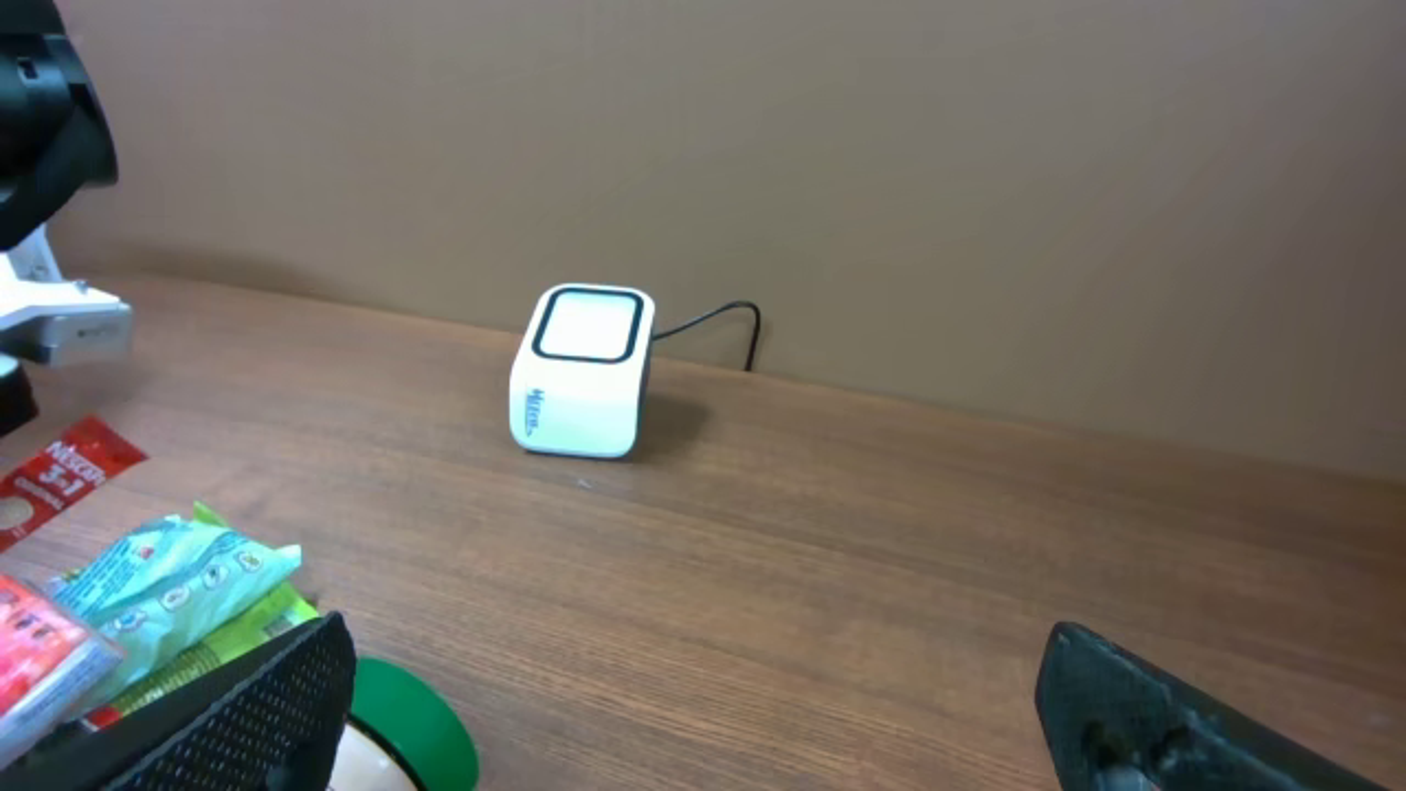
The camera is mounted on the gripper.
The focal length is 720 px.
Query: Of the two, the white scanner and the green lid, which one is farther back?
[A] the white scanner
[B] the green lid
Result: [A] the white scanner
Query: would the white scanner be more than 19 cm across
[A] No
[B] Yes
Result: [A] No
